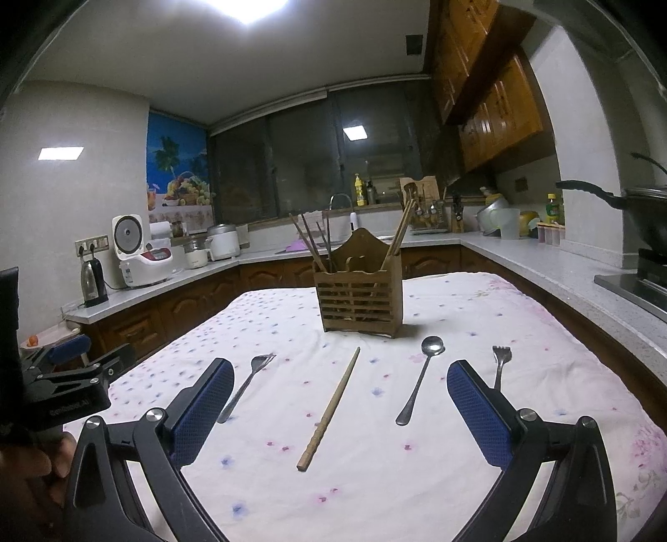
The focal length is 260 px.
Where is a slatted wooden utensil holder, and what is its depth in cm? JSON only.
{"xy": [359, 298], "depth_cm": 43.9}
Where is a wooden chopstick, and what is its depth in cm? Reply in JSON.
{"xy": [307, 458], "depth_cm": 19.9}
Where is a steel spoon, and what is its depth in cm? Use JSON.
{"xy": [432, 345], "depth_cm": 35.7}
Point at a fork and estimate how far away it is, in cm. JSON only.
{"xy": [503, 352], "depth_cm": 30.2}
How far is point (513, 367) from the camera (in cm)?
26.9
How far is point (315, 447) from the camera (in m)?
0.212
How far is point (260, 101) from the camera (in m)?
1.918
